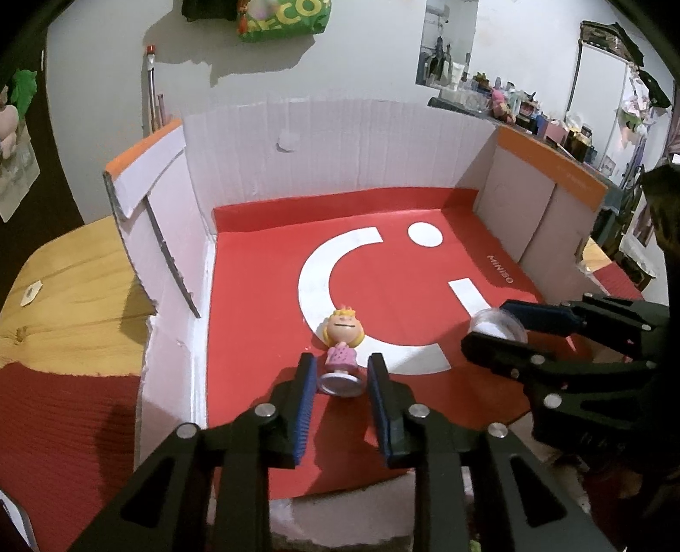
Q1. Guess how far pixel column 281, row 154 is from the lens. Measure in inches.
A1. 7.3 inches.

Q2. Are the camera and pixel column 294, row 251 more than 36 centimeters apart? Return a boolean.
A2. False

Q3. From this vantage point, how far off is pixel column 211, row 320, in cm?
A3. 15.3 centimeters.

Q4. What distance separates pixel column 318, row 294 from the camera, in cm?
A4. 17.3 centimeters.

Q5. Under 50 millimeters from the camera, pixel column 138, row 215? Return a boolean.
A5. False

